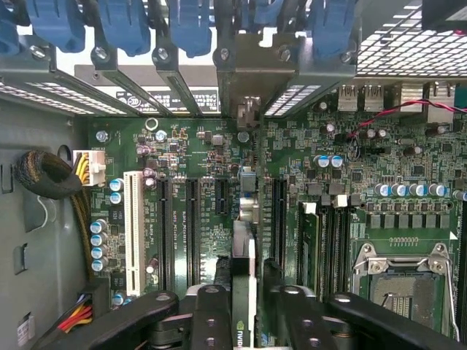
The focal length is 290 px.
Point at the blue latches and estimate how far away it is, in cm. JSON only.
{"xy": [120, 26], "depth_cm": 8.0}
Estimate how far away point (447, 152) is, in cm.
21.0
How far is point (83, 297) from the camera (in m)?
0.187
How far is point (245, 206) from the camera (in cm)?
14.8
